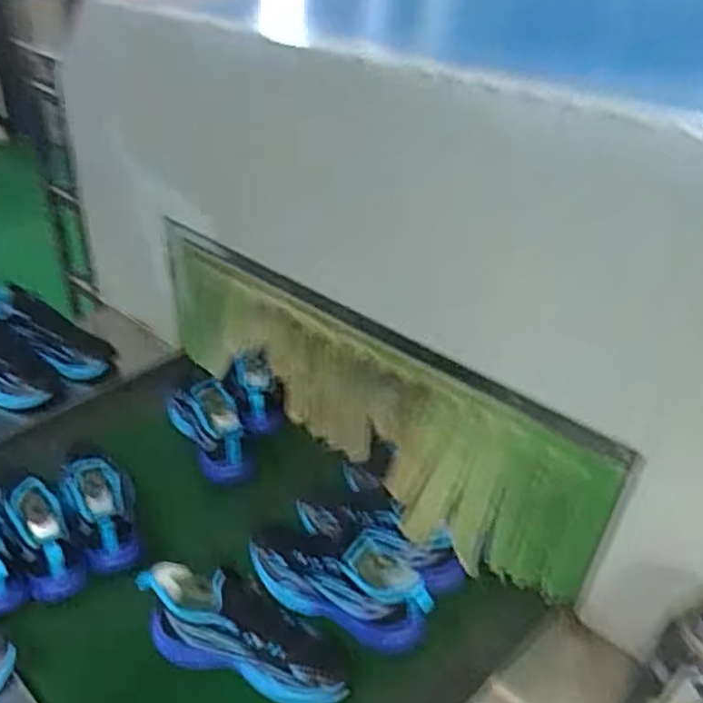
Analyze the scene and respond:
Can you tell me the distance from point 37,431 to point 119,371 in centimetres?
17.7

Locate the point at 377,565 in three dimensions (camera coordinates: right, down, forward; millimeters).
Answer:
(28, 249, 812)

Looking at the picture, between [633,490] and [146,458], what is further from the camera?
[146,458]

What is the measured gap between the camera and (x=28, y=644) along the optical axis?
80.0 cm

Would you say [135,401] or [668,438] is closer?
[668,438]

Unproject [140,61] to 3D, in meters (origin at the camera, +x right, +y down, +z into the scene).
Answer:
(-0.322, -0.431, 1.098)

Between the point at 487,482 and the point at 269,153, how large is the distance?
642 mm

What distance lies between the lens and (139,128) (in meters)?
1.23

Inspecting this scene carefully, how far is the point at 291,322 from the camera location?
3.443 feet

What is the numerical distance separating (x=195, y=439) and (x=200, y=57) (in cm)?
55.3

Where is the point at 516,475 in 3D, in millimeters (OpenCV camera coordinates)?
(190, 148, 854)

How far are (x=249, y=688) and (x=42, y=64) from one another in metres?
1.26

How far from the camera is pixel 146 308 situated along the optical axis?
145.4 cm

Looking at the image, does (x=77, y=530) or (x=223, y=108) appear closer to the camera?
(x=77, y=530)

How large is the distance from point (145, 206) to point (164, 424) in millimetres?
450

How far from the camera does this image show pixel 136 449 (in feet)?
3.65

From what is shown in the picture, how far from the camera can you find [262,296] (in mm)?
1071

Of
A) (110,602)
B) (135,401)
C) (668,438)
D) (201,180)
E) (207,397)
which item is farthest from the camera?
(201,180)

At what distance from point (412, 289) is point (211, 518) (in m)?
0.63

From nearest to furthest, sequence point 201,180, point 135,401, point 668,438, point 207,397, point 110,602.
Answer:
1. point 668,438
2. point 110,602
3. point 207,397
4. point 135,401
5. point 201,180

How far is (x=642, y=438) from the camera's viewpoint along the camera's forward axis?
0.74 metres

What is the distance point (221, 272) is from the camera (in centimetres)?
112.6

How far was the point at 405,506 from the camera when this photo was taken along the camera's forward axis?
87.5cm
